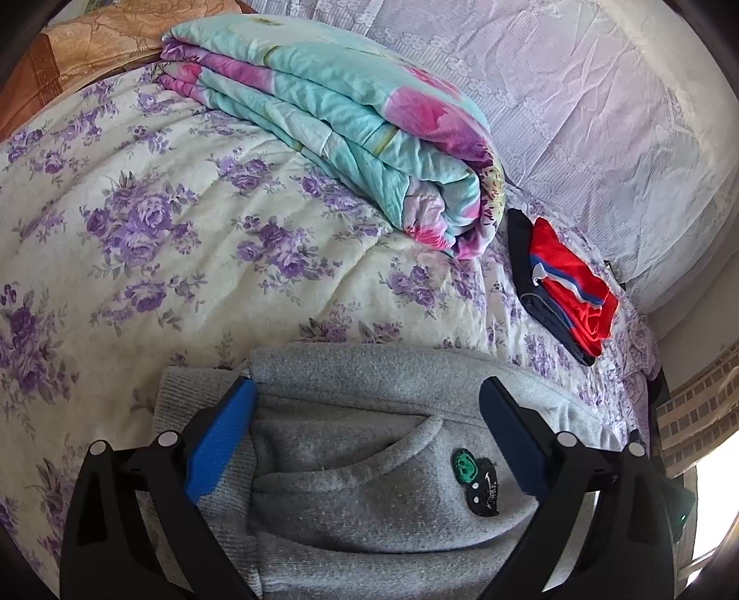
farther from lens, the gray sweatpants located at [370, 483] or the floral bedspread located at [138, 221]: The floral bedspread
the surface at [219, 282] distance to camera: 13 cm
the surface at [387, 77] or the surface at [169, 239] farther away: The surface at [387, 77]
direct distance the floral bedspread located at [138, 221]–the gray sweatpants located at [370, 483]: 17 cm
distance between the surface at [206, 130] and the surface at [532, 429]: 28 cm
the surface at [387, 77] to the surface at [298, 373] straight line: 24 cm
the surface at [532, 429] distance from viewpoint: 7 cm
